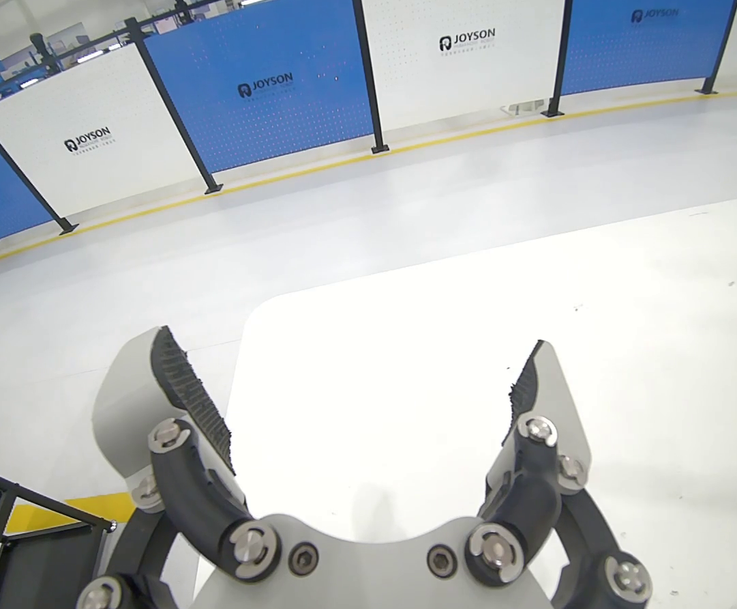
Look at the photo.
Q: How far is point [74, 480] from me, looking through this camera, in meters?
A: About 1.024 meters.
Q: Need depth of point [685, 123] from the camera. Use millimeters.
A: Close to 2356 millimeters.
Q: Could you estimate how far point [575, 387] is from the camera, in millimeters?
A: It's roughly 282 millimeters from the lens.
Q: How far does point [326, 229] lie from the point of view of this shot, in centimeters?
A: That's 197.2 centimeters.
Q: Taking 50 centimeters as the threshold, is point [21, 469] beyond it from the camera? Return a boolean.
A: True
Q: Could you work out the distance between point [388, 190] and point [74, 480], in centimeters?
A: It's about 215.1 centimeters.
